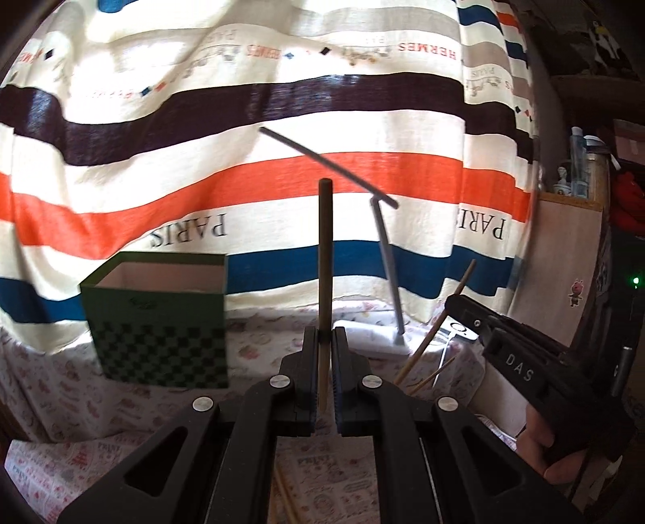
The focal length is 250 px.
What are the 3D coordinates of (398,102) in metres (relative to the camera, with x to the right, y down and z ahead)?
(0.110, -0.238, 0.283)

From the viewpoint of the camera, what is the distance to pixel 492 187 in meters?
0.313

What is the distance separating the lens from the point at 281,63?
0.906 ft

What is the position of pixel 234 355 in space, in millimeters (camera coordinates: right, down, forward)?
(-125, 124, 327)

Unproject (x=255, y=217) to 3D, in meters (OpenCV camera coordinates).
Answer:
(-0.099, -0.078, 0.363)

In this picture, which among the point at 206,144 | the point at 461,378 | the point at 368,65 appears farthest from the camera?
the point at 461,378

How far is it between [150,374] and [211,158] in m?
0.281

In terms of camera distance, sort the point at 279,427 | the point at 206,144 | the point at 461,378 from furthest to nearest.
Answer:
the point at 461,378 → the point at 206,144 → the point at 279,427

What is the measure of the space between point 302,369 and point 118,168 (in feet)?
0.971

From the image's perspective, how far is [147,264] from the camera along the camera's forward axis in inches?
11.80

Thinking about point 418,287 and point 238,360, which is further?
point 418,287

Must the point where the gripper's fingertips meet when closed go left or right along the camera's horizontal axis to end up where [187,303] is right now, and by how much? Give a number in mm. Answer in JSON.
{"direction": "left", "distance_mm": 129}

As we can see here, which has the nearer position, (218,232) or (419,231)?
(419,231)

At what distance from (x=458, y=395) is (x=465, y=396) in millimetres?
21

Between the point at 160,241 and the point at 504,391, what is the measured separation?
0.718m

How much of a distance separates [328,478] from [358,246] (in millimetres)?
376

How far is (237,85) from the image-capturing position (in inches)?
9.04

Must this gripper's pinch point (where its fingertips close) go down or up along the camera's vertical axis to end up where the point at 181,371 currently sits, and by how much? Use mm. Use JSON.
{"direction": "down", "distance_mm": 82}

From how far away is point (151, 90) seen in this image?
0.672ft

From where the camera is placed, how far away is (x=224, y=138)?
0.275m

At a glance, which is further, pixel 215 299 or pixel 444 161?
pixel 444 161

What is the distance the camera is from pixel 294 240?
380 mm

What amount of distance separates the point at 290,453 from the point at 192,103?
49.7 cm

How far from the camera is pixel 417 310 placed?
14.32 inches

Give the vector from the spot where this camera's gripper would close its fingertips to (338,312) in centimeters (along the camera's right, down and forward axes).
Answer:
(3.1, 4.6, 32.1)

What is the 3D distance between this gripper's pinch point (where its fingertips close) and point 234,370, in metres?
0.224

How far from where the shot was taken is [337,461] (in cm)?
30.6
